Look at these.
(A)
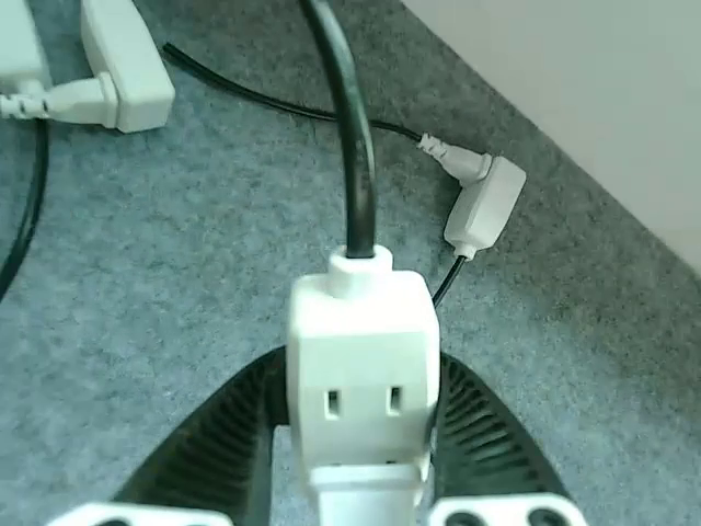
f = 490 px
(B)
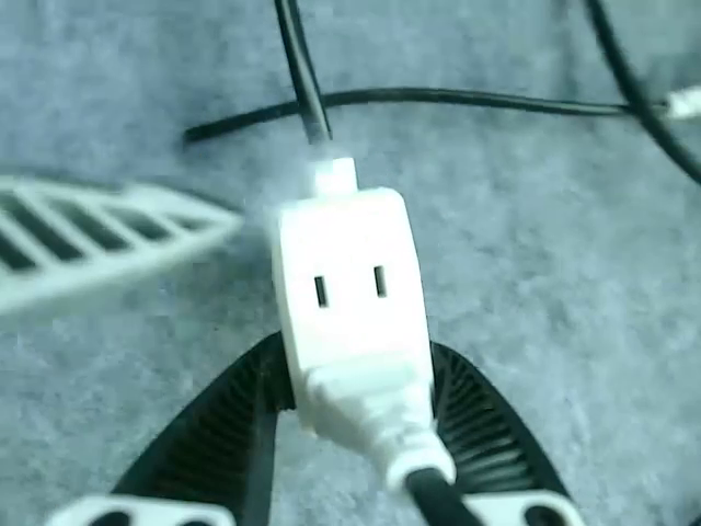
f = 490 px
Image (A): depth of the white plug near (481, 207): 25.2 cm
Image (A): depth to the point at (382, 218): 26.0 cm
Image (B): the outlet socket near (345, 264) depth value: 9.8 cm
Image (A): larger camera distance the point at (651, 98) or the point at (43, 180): the point at (651, 98)
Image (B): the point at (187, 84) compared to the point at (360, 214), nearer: the point at (360, 214)
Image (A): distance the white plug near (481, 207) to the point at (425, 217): 3.2 cm
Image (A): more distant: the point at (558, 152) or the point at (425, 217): the point at (558, 152)
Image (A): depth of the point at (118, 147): 21.3 cm
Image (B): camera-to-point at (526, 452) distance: 8.6 cm
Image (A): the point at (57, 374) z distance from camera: 19.4 cm
